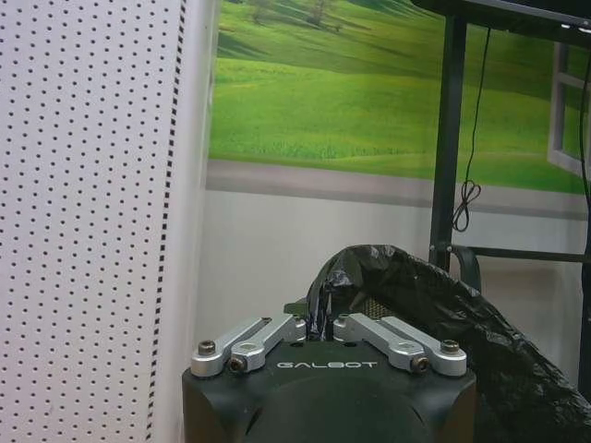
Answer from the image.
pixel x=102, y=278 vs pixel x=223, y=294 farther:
pixel x=223, y=294
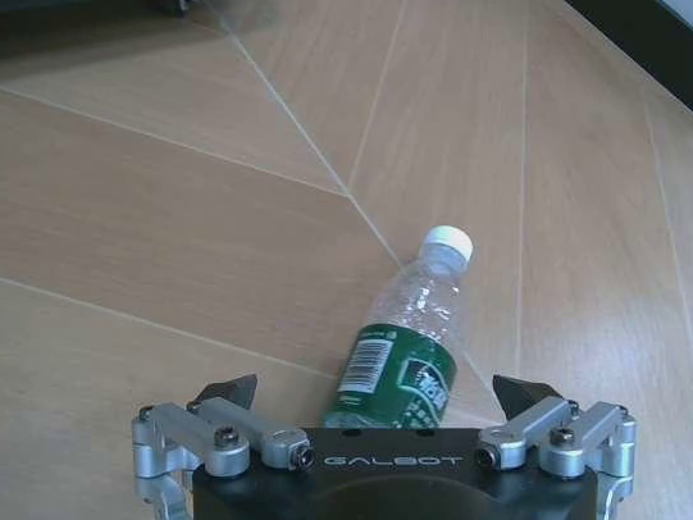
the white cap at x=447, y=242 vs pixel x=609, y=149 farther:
pixel x=609, y=149
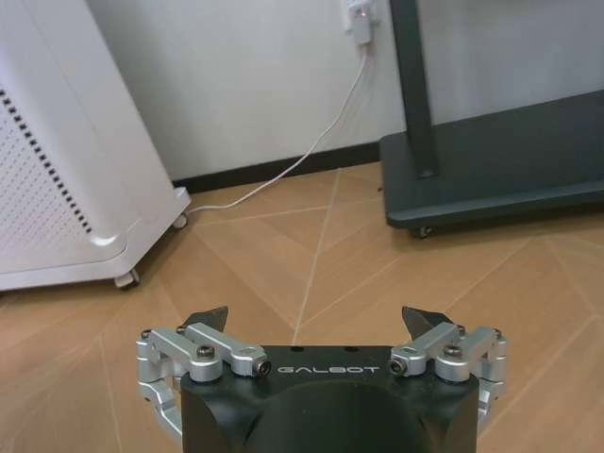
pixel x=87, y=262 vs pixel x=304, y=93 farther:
pixel x=304, y=93
